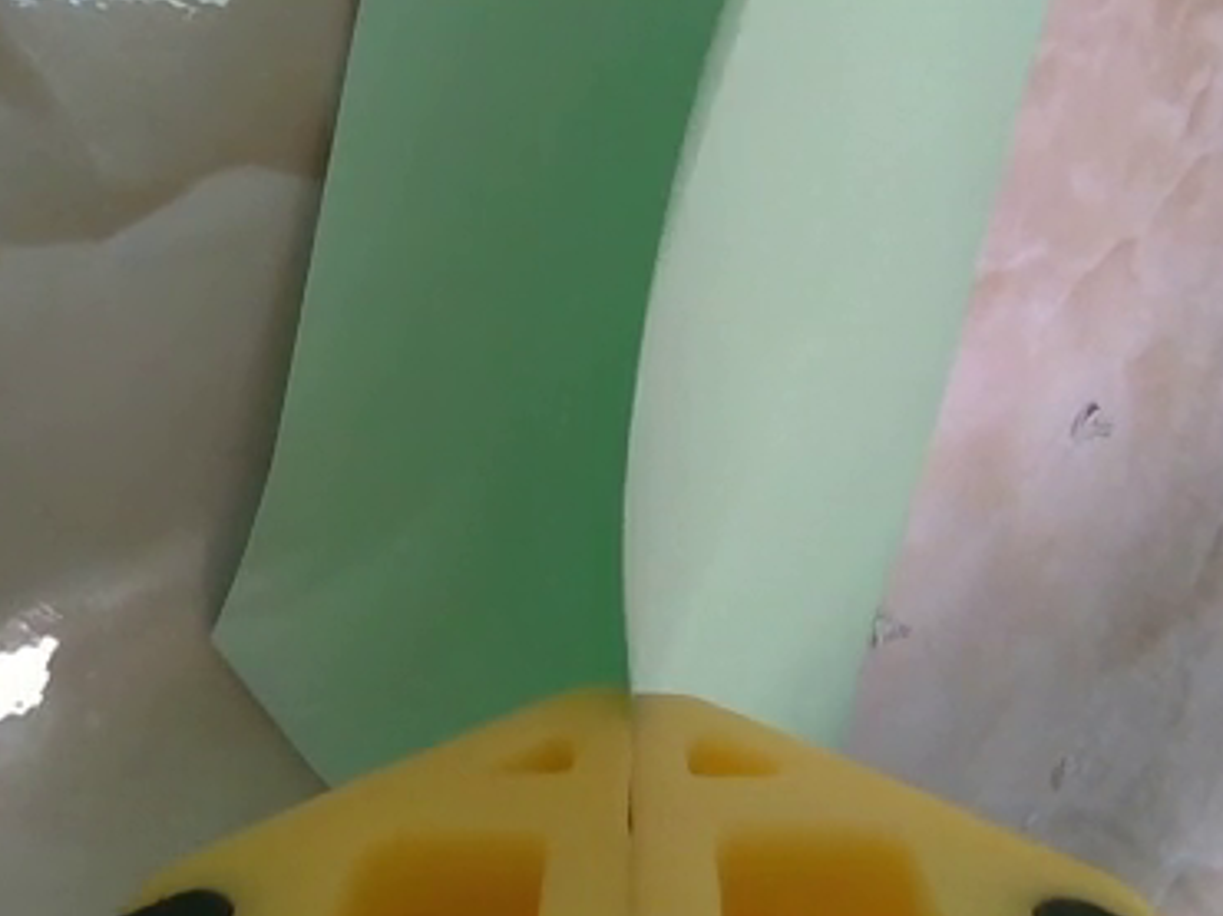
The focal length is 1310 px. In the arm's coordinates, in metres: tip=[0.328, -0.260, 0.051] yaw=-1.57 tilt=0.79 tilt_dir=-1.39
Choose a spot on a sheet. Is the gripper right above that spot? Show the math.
Sheet: at (580, 140)
Spot straight below the gripper: (424, 615)
Error right in the picture ≈ 0.019 m
Error up in the picture ≈ 0.038 m
Picture right, in the arm's axes = (cos(yaw), sin(yaw)) = (cos(-1.57), sin(-1.57)) = (0.001, -1.000)
Picture up, in the arm's axes = (-sin(yaw), cos(yaw)) = (1.000, 0.001)
Move = error right · picture right + error up · picture up = 0.019 · (0.001, -1.000) + 0.038 · (1.000, 0.001) = (0.038, -0.019) m
Goal = tip + move = (0.328, -0.260) + (0.038, -0.019) = (0.366, -0.279) m
Length of the move = √(0.038² + (-0.019)²) = 0.042 m
Lined up (within 0.02 m)? 0.042 ≥ 0.02, so no
